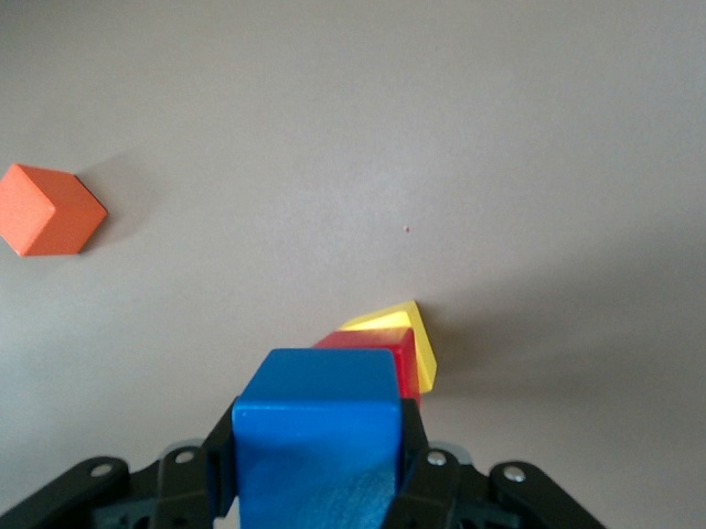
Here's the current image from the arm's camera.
The offset in depth of the spot at pixel (x=466, y=122) relative to the blue block at pixel (x=320, y=424) is 15.4 centimetres.
From the spot at pixel (x=466, y=122) to the blue block at pixel (x=320, y=424) it is 22.5 centimetres.
The distance from the camera to the spot at pixel (x=391, y=316) comes out to 26.5 centimetres.
Seen from the camera, of the spot at pixel (x=423, y=44) and the spot at pixel (x=6, y=320) the further one is the spot at pixel (x=6, y=320).
Between the spot at pixel (x=499, y=245) and the spot at pixel (x=100, y=327), the one more in the foreground is the spot at pixel (x=499, y=245).
